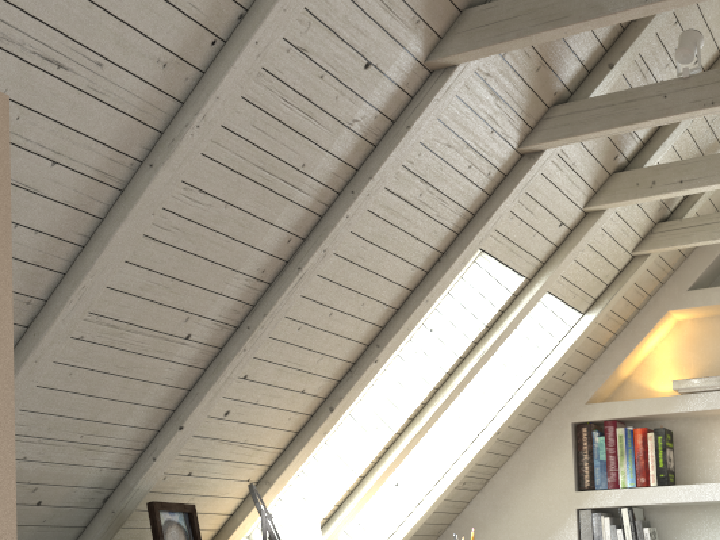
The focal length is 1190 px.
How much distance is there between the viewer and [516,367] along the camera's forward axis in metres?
4.26

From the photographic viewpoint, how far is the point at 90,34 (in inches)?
73.0

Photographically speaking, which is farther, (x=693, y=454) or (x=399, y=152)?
(x=693, y=454)

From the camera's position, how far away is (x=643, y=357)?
476 cm

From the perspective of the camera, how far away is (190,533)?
272 cm

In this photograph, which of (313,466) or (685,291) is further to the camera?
(685,291)

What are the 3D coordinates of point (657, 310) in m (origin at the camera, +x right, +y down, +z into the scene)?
(1.10, 0.16, 4.59)

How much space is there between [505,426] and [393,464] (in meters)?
0.67

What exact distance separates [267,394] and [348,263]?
1.31 feet

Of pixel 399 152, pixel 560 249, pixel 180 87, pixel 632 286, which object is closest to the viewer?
pixel 180 87

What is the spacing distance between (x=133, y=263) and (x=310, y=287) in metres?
0.61

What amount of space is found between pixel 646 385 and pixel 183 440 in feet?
8.30

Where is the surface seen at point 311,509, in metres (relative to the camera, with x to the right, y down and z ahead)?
(-0.15, 0.77, 3.78)

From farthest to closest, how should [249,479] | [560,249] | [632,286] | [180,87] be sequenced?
[632,286] → [560,249] → [249,479] → [180,87]

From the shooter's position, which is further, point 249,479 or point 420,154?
point 249,479

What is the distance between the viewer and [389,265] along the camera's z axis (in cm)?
299

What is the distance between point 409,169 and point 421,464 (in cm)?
181

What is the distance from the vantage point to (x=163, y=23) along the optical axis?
1950 millimetres

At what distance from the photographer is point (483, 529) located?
15.4ft

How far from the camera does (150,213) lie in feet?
7.03

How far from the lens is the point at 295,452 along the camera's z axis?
322 centimetres

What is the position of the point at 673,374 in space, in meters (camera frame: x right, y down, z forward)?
(1.21, 0.41, 4.71)

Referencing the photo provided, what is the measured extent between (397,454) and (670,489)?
1252 mm
